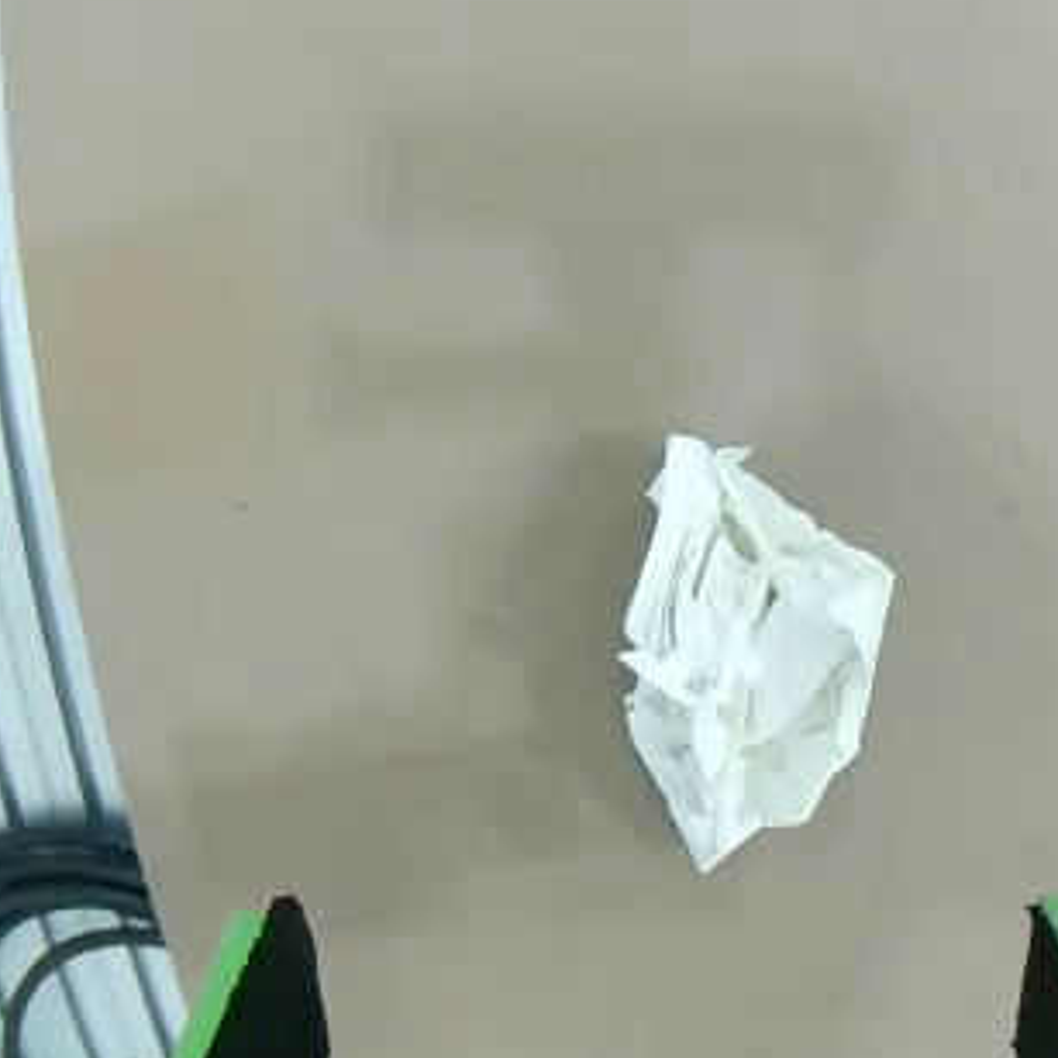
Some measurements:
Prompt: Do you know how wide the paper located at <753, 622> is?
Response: 3.6 cm

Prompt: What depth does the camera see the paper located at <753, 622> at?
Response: 18.5 cm

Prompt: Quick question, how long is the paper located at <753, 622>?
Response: 6.2 cm

